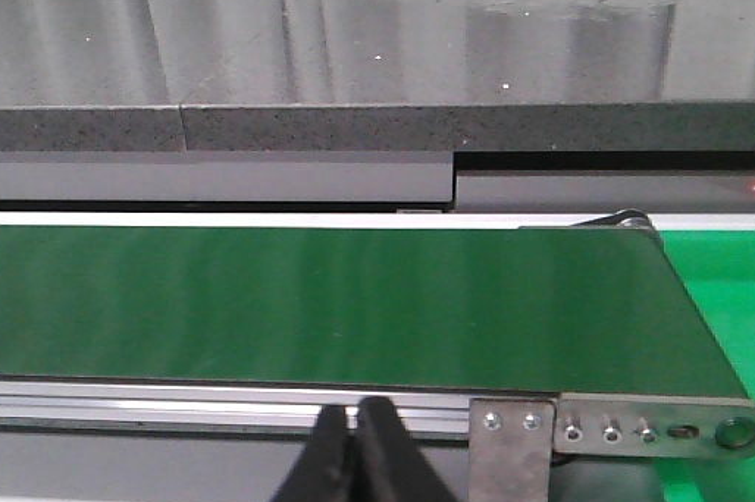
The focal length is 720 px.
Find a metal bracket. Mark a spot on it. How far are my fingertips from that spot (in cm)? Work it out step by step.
Where the fingertips would meet: pixel (367, 457), depth ≈ 11.7 cm
Metal bracket: pixel (508, 429), depth ≈ 29.8 cm
Ahead = object depth − fingertip depth = 29.8 − 11.7 = 18.1 cm
Right of the fingertips ≈ 6.3 cm
Down from the fingertips ≈ 3.8 cm
Straight-line distance = √(ahead² + right² + down²) = √(18.1² + 6.3² + 3.8²) = 19.5 cm
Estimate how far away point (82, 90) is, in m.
0.65
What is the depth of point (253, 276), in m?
0.39
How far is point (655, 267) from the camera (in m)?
0.38
